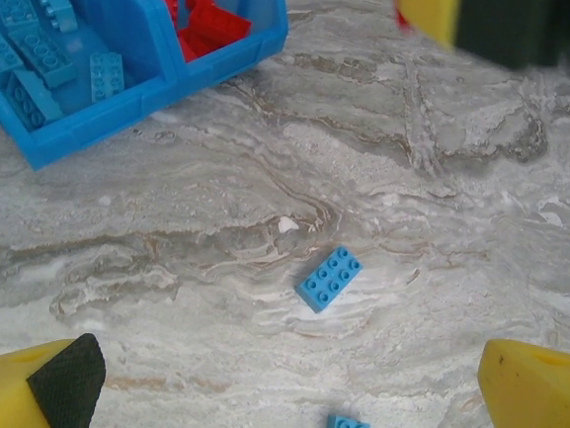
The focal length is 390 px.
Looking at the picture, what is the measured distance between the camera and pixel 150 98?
14.55 inches

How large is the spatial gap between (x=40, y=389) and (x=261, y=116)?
41.1cm

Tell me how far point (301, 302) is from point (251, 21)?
13.15 inches

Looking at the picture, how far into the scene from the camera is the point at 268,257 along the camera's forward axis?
386 mm

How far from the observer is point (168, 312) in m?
0.34

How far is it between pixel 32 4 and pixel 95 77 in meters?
0.13

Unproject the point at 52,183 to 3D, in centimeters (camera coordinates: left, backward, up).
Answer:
(21.9, -36.1, 2.9)

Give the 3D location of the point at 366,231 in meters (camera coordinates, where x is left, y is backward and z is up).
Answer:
(-0.090, -0.427, -0.020)

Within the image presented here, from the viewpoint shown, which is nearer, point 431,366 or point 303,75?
point 431,366

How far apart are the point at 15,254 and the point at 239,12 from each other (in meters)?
0.36

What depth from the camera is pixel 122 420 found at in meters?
0.30

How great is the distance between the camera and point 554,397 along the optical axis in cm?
6.8

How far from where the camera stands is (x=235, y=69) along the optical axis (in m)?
0.44

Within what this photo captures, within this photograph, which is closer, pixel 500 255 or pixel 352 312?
pixel 352 312

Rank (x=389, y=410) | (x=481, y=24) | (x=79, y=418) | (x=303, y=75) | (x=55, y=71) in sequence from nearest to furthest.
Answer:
1. (x=79, y=418)
2. (x=481, y=24)
3. (x=389, y=410)
4. (x=55, y=71)
5. (x=303, y=75)

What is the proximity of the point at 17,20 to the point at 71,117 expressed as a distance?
0.16m

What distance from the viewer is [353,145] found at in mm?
472

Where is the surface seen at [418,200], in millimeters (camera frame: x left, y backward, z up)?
(-159, -463, 16)

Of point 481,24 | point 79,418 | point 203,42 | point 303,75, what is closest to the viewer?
point 79,418

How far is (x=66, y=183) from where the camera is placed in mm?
365

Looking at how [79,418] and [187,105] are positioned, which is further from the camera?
[187,105]

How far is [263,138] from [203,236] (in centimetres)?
13.7

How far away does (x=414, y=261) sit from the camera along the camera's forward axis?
0.43 m
